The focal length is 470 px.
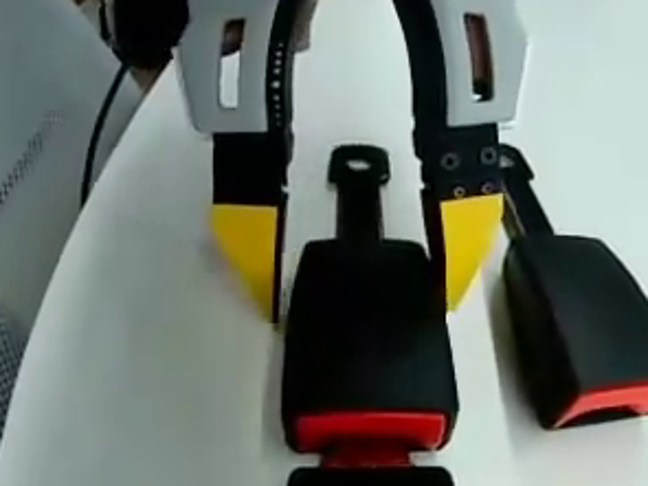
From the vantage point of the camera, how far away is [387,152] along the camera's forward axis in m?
0.250

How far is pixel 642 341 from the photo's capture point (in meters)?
0.132

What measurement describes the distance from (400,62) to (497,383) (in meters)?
0.256

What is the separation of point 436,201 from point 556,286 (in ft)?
0.177

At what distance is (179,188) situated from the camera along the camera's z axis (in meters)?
0.238

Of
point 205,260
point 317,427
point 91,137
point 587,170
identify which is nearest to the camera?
point 317,427

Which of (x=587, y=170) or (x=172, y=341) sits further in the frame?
(x=587, y=170)

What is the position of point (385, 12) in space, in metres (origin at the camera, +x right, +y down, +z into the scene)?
(0.054, -0.228, 0.414)

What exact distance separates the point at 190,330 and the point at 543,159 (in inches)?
8.36

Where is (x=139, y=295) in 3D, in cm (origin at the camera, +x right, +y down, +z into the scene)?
(-8.0, 2.0, 19.1)

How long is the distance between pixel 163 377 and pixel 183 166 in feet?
0.421

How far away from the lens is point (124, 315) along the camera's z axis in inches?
7.27

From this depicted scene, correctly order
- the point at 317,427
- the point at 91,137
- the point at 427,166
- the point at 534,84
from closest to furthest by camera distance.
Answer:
the point at 317,427 → the point at 427,166 → the point at 91,137 → the point at 534,84

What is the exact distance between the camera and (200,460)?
142 millimetres

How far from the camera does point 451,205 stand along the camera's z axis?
148 mm

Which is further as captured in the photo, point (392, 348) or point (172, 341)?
point (172, 341)

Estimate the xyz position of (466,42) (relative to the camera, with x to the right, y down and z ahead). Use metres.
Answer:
(0.041, -0.062, 0.128)

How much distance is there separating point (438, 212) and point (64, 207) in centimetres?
22.5

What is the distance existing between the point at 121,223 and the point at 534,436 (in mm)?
210

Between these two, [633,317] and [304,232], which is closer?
[633,317]

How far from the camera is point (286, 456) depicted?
14.3cm

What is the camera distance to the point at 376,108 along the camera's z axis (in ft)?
0.928

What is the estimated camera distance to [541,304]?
0.488ft
